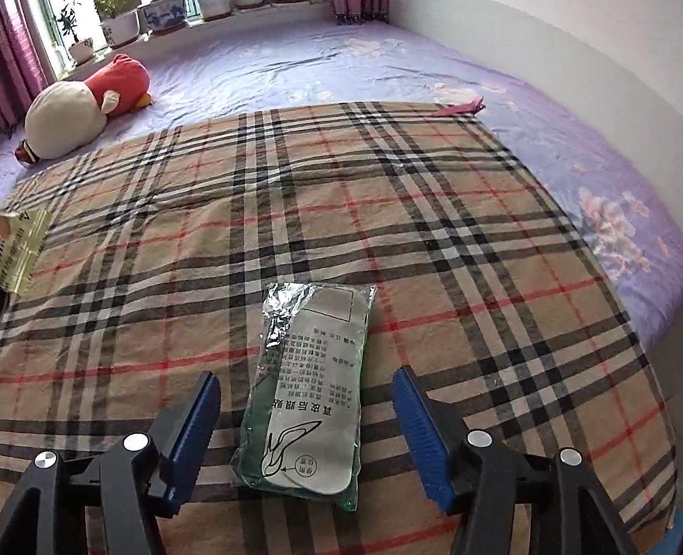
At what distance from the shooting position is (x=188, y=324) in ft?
0.47

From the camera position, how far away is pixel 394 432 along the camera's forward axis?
113 millimetres

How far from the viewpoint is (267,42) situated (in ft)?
4.11

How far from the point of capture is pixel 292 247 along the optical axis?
0.571ft

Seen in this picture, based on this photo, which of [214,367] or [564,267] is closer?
[214,367]

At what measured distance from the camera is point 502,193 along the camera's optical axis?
20.9cm

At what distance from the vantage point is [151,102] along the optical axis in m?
0.92

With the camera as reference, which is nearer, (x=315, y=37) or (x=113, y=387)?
(x=113, y=387)

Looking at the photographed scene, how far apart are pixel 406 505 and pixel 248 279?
123 mm

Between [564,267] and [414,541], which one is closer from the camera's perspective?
[414,541]

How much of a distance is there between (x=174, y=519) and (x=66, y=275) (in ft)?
0.56

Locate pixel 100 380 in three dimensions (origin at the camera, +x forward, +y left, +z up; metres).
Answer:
(0.121, 0.112, -0.048)

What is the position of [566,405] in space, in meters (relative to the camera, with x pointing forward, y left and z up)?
(0.115, -0.101, -0.054)

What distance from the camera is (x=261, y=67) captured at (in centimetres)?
104.8

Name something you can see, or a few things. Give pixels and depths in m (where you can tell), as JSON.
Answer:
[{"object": "flat clear-and-green plastic packet", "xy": [309, 388]}, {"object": "pink clip", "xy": [464, 107], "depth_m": 0.316}, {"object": "plaid blanket", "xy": [473, 237], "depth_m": 0.180}, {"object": "red-and-cream plush toy", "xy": [87, 106], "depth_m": 0.720}, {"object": "purple floral bed", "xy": [419, 68], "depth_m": 1.050}]

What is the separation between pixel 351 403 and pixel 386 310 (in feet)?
0.16

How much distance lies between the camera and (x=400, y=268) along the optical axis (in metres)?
0.16

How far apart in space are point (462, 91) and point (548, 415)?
1.09 metres
